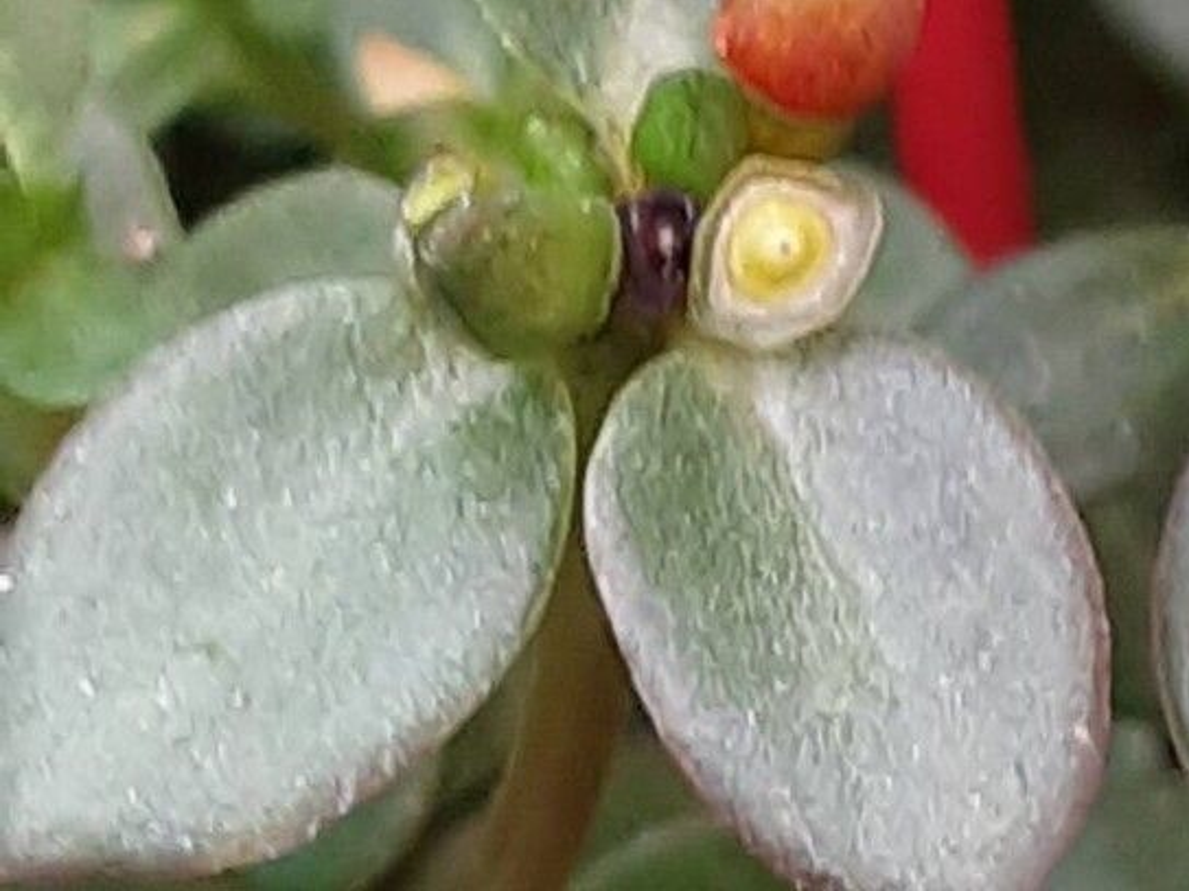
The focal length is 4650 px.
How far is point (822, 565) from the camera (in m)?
0.129
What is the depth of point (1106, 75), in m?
0.206
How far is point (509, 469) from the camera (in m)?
0.132
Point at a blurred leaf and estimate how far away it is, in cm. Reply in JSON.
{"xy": [1120, 342], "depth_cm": 15.5}
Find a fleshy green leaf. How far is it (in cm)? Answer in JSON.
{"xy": [852, 611], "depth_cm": 12.8}
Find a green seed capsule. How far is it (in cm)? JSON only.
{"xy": [511, 257], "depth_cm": 12.6}
